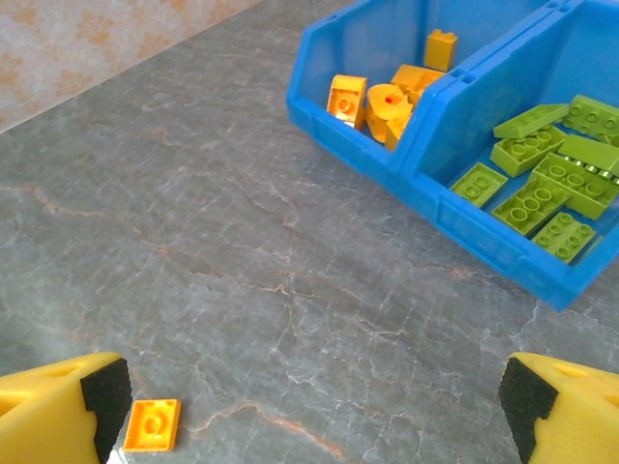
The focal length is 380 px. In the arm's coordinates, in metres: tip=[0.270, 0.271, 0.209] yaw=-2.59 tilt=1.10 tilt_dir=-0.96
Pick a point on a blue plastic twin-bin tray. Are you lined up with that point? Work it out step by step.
Blue plastic twin-bin tray: pixel (527, 53)
Spot straight below the gripper: (346, 456)
Error right in the image ≈ 0.170 m
Error up in the image ≈ 0.278 m
Image right, in the arm's axes = (cos(yaw), sin(yaw)) = (cos(-2.59), sin(-2.59)) = (-0.852, -0.524)
Image up, in the arm's axes = (-sin(yaw), cos(yaw)) = (0.524, -0.852)
Move = error right × image right + error up × image up = 0.170 × (-0.852, -0.524) + 0.278 × (0.524, -0.852) = (0.001, -0.326) m
Goal = tip + move = (0.270, 0.271) + (0.001, -0.326) = (0.271, -0.055) m
Distance to move = √(0.001² + (-0.326)²) = 0.326 m
Lined up (within 0.02 m)? 0.326 ≥ 0.02, so no
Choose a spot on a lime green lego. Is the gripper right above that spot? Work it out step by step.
Lime green lego: pixel (480, 184)
Spot straight below the gripper: (346, 456)
Error right in the image ≈ 0.135 m
Error up in the image ≈ 0.214 m
Image right, in the arm's axes = (cos(yaw), sin(yaw)) = (cos(-2.59), sin(-2.59)) = (-0.852, -0.524)
Image up, in the arm's axes = (-sin(yaw), cos(yaw)) = (0.524, -0.852)
Move = error right × image right + error up × image up = 0.135 × (-0.852, -0.524) + 0.214 × (0.524, -0.852) = (-0.003, -0.253) m
Goal = tip + move = (0.270, 0.271) + (-0.003, -0.253) = (0.267, 0.018) m
Distance to move = √((-0.003)² + (-0.253)²) = 0.253 m
Lined up (within 0.02 m)? 0.253 ≥ 0.02, so no
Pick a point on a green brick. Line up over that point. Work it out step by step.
Green brick: pixel (543, 115)
Spot straight below the gripper: (346, 456)
Error right in the image ≈ 0.205 m
Error up in the image ≈ 0.276 m
Image right, in the arm's axes = (cos(yaw), sin(yaw)) = (cos(-2.59), sin(-2.59)) = (-0.852, -0.524)
Image up, in the arm's axes = (-sin(yaw), cos(yaw)) = (0.524, -0.852)
Move = error right × image right + error up × image up = 0.205 × (-0.852, -0.524) + 0.276 × (0.524, -0.852) = (-0.030, -0.343) m
Goal = tip + move = (0.270, 0.271) + (-0.030, -0.343) = (0.240, -0.072) m
Distance to move = √((-0.030)² + (-0.343)²) = 0.344 m
Lined up before the move (within 0.02 m)? 0.344 ≥ 0.02, so no
